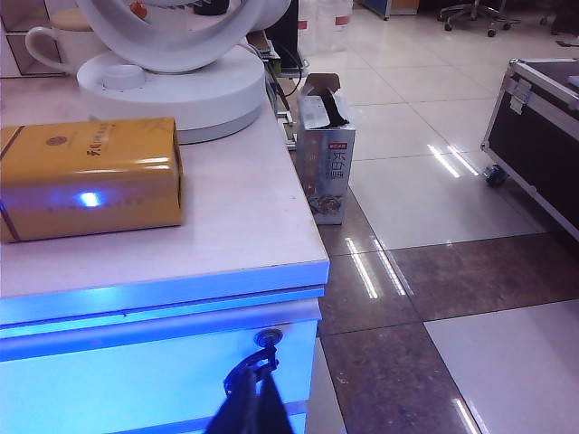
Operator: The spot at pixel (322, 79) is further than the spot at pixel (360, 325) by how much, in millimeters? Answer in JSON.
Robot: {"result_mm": 244}
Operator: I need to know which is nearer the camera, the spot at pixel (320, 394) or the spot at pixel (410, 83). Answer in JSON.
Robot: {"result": "spot at pixel (320, 394)"}
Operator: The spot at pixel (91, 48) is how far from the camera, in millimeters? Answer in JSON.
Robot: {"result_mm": 507}
